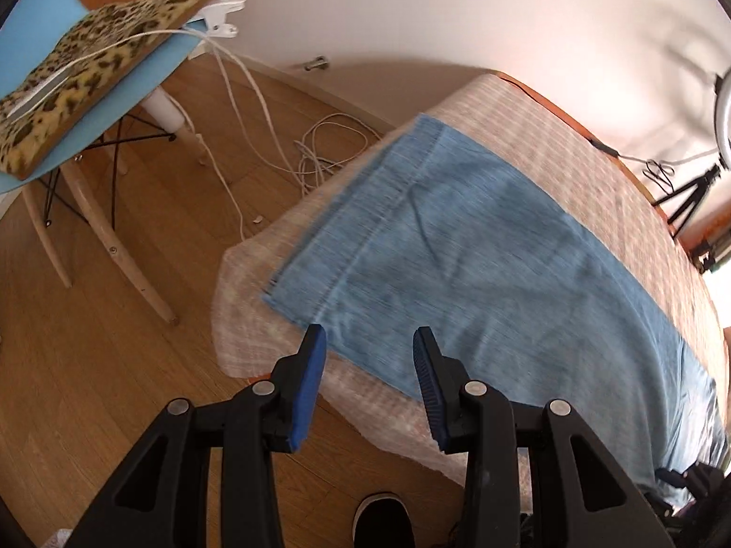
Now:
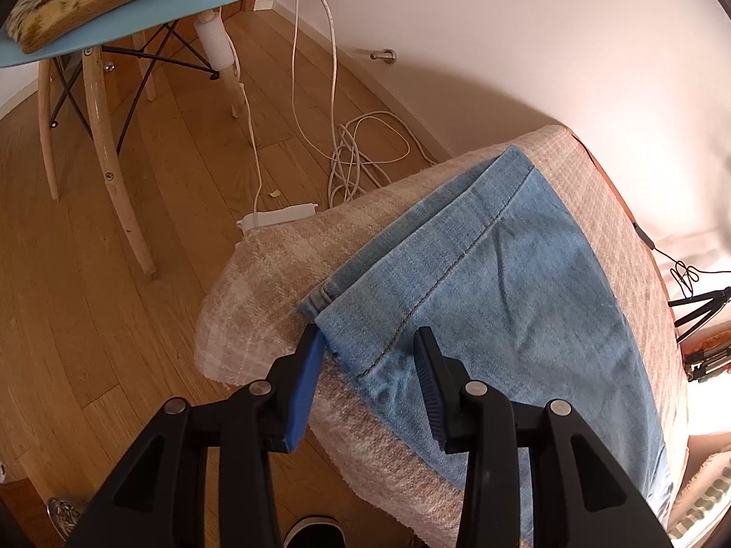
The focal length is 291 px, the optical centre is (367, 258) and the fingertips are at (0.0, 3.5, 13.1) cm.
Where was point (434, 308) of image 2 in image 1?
[362, 264]
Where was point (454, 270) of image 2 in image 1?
[374, 232]
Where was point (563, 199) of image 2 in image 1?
[488, 142]
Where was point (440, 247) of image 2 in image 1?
[357, 219]
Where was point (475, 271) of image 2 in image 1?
[394, 228]
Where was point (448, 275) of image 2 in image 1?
[369, 237]
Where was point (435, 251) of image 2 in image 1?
[354, 223]
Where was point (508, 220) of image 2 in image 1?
[422, 179]
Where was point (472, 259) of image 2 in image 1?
[389, 220]
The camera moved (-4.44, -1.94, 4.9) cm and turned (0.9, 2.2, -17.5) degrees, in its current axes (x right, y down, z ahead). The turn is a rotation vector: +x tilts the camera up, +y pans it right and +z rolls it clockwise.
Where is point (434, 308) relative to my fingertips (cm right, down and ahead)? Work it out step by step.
In image 1: (362, 264)
Lens distortion: small
Corrected for the turn = (362, 264) rotated by (-0.9, -2.2, 17.5) degrees = (349, 265)
Disparity in x = 349 - 434 = -85 px
Pixels from centre = 349 - 367 = -18 px
Depth = (focal length * move right - pixels from centre * move ahead) / disparity = (291 * (-4.44) - (-18) * 4.9) / (-85) = (-1292.04 - (-88.2)) / (-85) = -1203.84 / (-85) = 14.2 cm
Right of the camera: about 3.4 cm
Down from the camera: about 2.5 cm
Offset = (right, down, depth) - fingertips = (3.4, 2.5, 14.2) - (0.0, 3.5, 13.1) = (3.4, -1.0, 1.1) cm
Would closing now pinch that exact spot? maybe
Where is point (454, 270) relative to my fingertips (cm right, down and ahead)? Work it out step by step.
In image 1: (374, 232)
Lens distortion: small
Corrected for the turn = (374, 232) rotated by (-0.9, -2.2, 17.5) degrees = (370, 238)
Disparity in x = 370 - 454 = -84 px
Pixels from centre = 370 - 367 = 3 px
Depth = (focal length * move right - pixels from centre * move ahead) / disparity = (291 * (-4.44) - 3 * 4.9) / (-84) = (-1292.04 - 14.7) / (-84) = -1306.74 / (-84) = 15.6 cm
Right of the camera: about 4.8 cm
Down from the camera: about 0.7 cm
Offset = (right, down, depth) - fingertips = (4.8, 0.7, 15.6) - (0.0, 3.5, 13.1) = (4.8, -2.8, 2.5) cm
Would closing now pinch that exact spot? no
